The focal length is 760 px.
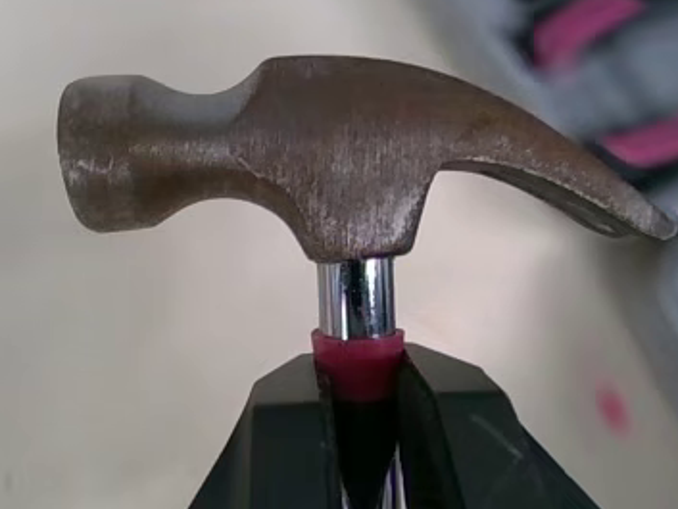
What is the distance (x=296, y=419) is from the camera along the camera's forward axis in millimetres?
76

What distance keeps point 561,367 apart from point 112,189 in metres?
0.12

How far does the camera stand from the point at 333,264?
0.09 m

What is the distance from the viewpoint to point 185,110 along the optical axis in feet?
0.31

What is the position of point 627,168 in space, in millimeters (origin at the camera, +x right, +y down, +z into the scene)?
(67, -20, 179)

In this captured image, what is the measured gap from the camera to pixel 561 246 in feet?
0.60

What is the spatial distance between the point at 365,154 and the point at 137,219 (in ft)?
0.10

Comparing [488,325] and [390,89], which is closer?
[390,89]

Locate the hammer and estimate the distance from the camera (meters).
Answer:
(327, 175), 0.091 meters

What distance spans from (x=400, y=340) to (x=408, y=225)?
15mm

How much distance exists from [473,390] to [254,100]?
0.142 feet

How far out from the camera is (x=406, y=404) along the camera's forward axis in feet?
0.29

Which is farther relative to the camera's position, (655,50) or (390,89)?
(655,50)

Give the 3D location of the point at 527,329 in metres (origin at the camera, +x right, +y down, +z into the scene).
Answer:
(0.043, 0.018, 0.175)

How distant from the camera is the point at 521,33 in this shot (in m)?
0.19

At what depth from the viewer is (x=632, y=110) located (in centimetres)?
18.3

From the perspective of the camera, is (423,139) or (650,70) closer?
(423,139)

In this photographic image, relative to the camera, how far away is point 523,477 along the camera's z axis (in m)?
0.07
